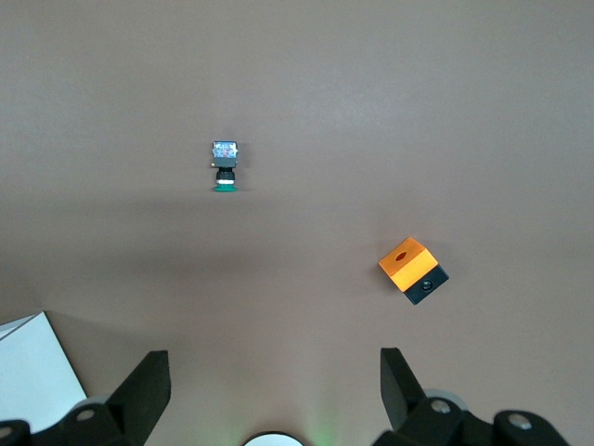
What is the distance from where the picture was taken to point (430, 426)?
9.6cm

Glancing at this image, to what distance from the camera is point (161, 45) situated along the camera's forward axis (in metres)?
0.538

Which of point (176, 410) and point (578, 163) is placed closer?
point (578, 163)

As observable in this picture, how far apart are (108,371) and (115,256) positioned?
0.730ft

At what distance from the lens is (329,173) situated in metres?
0.591

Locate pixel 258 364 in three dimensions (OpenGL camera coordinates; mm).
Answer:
(-76, -260, -663)

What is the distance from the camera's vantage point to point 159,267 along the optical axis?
615 millimetres

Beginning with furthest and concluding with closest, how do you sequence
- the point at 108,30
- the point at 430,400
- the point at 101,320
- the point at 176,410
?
1. the point at 176,410
2. the point at 101,320
3. the point at 108,30
4. the point at 430,400

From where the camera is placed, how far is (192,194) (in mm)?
591

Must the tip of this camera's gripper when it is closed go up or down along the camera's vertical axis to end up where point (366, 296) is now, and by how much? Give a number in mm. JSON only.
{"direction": "down", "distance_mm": 70}

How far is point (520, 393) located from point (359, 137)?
59.2cm

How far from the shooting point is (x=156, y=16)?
1.737 feet

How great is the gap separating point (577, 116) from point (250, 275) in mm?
607

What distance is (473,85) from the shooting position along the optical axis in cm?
56.9

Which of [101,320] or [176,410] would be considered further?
[176,410]

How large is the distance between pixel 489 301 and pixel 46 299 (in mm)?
789

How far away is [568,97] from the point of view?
0.579 meters

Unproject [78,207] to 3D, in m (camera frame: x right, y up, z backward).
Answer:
(-0.364, 0.028, -0.587)

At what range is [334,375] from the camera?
67.5 cm

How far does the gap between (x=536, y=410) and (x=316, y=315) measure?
0.493 m

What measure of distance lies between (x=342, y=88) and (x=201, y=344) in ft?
1.650

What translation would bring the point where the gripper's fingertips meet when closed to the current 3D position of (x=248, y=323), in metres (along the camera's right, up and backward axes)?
(-0.081, -0.119, -0.481)

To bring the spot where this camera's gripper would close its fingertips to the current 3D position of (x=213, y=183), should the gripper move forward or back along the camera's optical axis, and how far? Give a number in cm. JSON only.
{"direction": "forward", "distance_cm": 42.4}

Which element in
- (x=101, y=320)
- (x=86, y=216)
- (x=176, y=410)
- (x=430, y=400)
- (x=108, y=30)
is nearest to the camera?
(x=430, y=400)

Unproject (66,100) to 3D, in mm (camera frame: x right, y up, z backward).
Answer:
(-361, 191, -550)

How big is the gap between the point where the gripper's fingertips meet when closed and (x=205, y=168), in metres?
0.467

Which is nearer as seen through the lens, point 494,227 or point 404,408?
point 404,408
